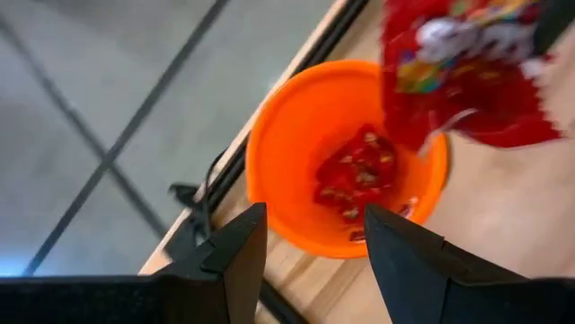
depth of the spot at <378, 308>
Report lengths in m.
0.339m
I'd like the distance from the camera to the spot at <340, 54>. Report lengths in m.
0.396m
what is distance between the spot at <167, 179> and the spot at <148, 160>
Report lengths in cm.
17.3cm
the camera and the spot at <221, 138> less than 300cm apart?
yep
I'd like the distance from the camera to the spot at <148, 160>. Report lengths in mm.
1567mm
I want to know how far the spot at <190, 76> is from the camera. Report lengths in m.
1.546m
